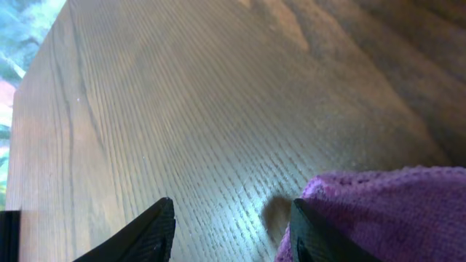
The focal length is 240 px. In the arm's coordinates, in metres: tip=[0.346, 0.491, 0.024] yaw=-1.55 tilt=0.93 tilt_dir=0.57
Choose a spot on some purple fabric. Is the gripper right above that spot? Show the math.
Purple fabric: pixel (395, 209)
Going straight down, the gripper lands at: (264, 215)
Offset right in the picture: about 0.055 m
Offset up in the picture: about 0.003 m
Picture right, in the arm's axes = (cos(yaw), sin(yaw)) = (cos(-1.55), sin(-1.55)) = (0.021, -1.000)
Picture up, in the arm's axes = (-sin(yaw), cos(yaw)) = (1.000, 0.021)
Move = offset right * picture right + offset up * picture up = 0.055 * (0.021, -1.000) + 0.003 * (1.000, 0.021) = (0.004, -0.055) m
Target = tip + move = (0.346, 0.491) + (0.004, -0.055) = (0.350, 0.436) m
Distance to move = sqrt(0.004^2 + (-0.055)^2) = 0.055 m
Lined up (within 0.02 m)? 0.055 >= 0.02, so no
